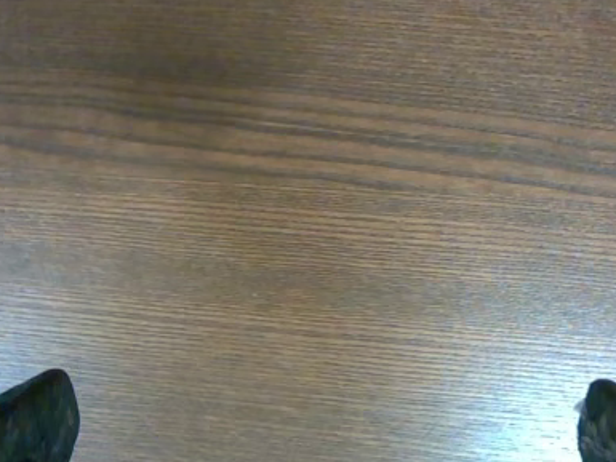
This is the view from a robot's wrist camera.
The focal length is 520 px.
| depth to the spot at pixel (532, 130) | 22.1 cm. |
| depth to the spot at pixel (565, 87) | 21.8 cm. |
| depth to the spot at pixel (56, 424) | 9.2 cm. |
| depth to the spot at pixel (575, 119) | 21.9 cm. |
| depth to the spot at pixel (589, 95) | 21.8 cm. |
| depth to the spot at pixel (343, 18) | 22.6 cm. |
